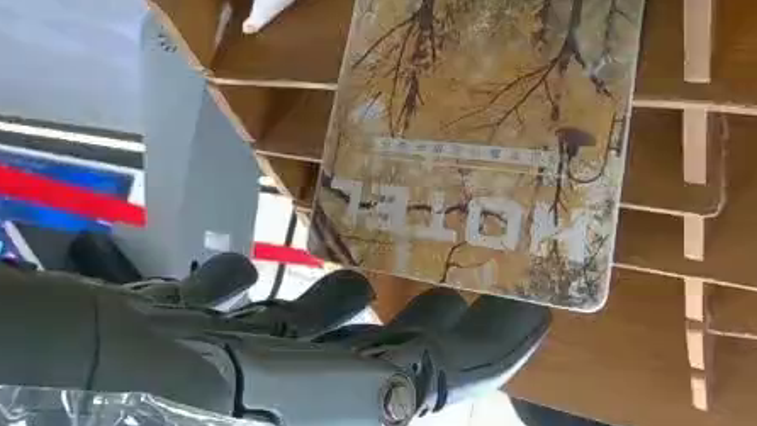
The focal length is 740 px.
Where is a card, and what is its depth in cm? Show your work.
Pixel: (482, 124)
Edge pixels: (334, 100), (627, 139)
Span in pixels = sqrt((627 - 334)**2 + (139 - 100)**2) = 296 px
Actual span ~ 5.1 cm
Depth = focal length * actual span / span in pixels = 740 * 5.1 / 296 = 12.7 cm
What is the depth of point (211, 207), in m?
1.287
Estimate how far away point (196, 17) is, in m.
0.155
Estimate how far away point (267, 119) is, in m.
0.177
